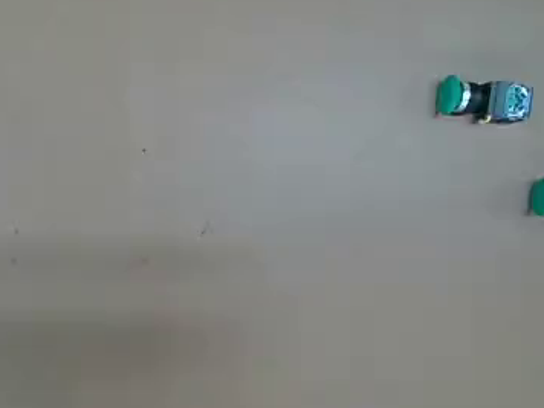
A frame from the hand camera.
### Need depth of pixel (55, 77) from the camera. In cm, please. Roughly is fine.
Depth: 57 centimetres.

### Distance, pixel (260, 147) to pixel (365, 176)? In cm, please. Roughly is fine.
Best guess: 11 centimetres.

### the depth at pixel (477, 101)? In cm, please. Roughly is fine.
Somewhere near 57 centimetres.

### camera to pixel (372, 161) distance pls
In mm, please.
It's roughly 592 millimetres from the lens.

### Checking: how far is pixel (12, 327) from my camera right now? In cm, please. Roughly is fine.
About 58 centimetres.

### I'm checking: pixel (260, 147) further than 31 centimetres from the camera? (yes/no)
yes

